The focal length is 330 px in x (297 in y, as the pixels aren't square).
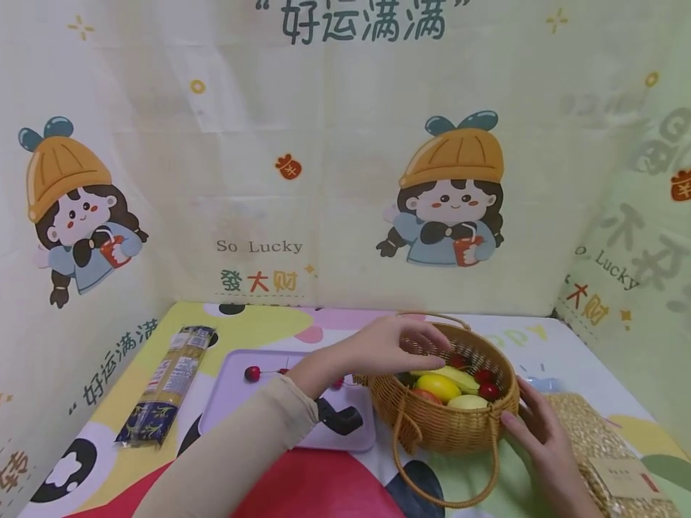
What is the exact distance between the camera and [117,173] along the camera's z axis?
2.189 ft

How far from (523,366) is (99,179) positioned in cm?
98.4

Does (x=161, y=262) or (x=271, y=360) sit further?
(x=161, y=262)

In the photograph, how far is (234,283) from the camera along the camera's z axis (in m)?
0.83

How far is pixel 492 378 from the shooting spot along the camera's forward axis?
2.000 feet

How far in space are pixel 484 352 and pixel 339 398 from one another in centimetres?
27.7

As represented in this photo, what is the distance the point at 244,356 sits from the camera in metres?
0.69

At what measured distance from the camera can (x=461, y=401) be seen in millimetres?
581

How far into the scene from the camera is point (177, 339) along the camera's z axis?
699 mm

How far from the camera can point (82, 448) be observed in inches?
19.61

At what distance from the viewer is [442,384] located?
62.2cm

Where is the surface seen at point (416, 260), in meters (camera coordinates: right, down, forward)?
(0.168, 0.004, 0.827)

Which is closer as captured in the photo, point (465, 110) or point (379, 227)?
point (465, 110)

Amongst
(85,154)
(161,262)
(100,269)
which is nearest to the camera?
(85,154)

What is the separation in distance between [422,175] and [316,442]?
59.6 cm

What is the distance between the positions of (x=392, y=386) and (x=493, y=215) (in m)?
0.48

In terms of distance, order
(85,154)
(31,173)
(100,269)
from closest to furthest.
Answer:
(31,173)
(85,154)
(100,269)

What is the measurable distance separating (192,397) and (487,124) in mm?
807

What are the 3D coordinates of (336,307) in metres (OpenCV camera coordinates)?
(-0.025, 0.141, 0.868)

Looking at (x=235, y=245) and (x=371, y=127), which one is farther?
(x=235, y=245)

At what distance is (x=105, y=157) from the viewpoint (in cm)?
64.8

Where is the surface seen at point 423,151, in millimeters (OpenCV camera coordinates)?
(156, -244, 704)

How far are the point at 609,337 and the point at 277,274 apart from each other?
73.8cm
